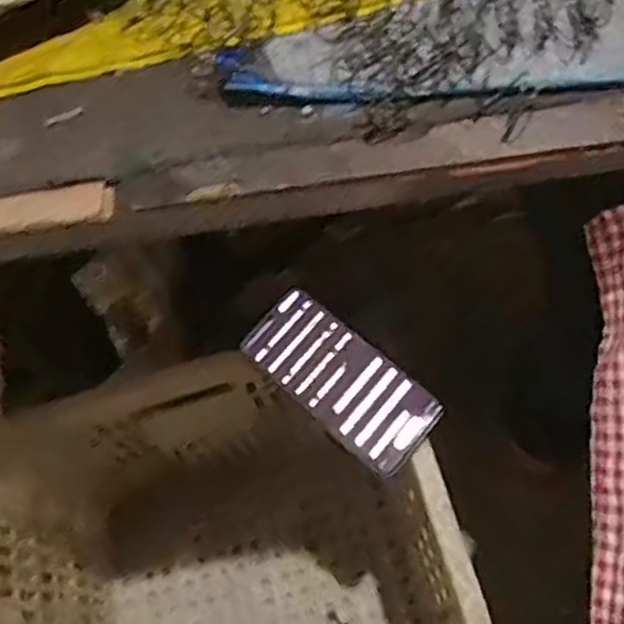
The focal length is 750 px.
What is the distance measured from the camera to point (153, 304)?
32.85 inches

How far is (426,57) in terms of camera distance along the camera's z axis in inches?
14.20

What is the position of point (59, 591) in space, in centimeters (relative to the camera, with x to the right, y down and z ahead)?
(-23.0, 25.5, 71.2)

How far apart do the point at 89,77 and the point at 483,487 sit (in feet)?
2.07

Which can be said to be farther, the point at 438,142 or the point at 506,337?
the point at 506,337

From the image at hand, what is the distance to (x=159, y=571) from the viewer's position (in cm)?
83.2

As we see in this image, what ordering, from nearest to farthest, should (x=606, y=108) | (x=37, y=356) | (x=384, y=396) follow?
1. (x=606, y=108)
2. (x=384, y=396)
3. (x=37, y=356)

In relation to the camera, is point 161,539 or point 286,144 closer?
point 286,144

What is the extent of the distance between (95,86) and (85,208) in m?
0.08

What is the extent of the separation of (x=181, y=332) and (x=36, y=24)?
18.72 inches

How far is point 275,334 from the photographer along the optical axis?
23.62 inches

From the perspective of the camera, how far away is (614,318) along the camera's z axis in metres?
0.44

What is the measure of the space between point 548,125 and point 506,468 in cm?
54.8

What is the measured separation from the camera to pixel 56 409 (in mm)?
777

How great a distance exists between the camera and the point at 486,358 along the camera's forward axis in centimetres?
82.9

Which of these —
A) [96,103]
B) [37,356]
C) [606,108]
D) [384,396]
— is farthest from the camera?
[37,356]

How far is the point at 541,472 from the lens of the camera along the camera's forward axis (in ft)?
2.61

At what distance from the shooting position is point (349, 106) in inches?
14.05

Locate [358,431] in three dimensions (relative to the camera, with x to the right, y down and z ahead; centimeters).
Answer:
(3.5, 8.9, 56.5)

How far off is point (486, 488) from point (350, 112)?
0.59 meters

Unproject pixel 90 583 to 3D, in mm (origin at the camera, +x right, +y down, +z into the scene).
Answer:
(-229, 281, 804)

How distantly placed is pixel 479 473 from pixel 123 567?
398mm

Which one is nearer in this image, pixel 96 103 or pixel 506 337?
pixel 96 103
